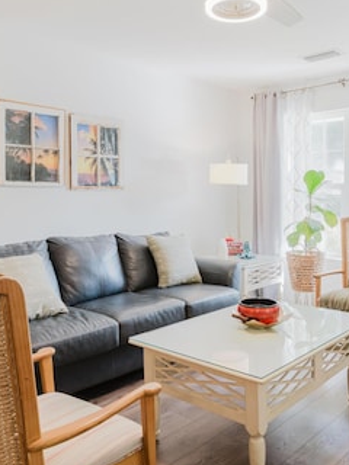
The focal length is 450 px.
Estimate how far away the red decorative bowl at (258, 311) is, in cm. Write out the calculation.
Edges: (237, 305), (280, 315)
Real size: about 23.4 cm
Apparent size = sqrt((280 - 237)^2 + (315 - 305)^2) = 44 px
Depth = focal length * real size / apparent size = 450 * 23.4 / 44 = 239.3 cm
